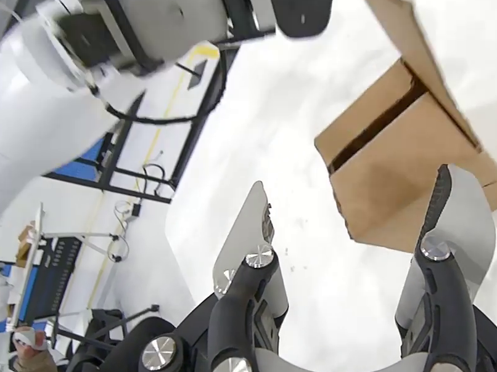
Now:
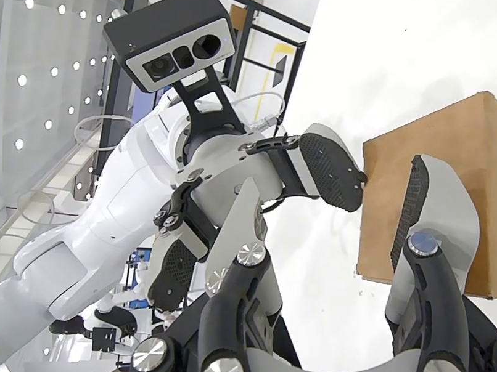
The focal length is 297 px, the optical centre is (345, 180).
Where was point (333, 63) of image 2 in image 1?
[270, 61]
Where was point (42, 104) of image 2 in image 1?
out of view
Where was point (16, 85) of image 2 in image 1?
out of view
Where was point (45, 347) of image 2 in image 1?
out of view
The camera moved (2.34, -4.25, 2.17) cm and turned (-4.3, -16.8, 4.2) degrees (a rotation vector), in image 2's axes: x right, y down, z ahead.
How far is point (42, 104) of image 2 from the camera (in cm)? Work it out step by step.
In image 1: out of view, so can't triangulate
Estimated depth ≈ 433.1 cm
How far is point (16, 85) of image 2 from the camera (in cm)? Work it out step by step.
In image 1: out of view, so can't triangulate
Estimated depth ≈ 385.7 cm
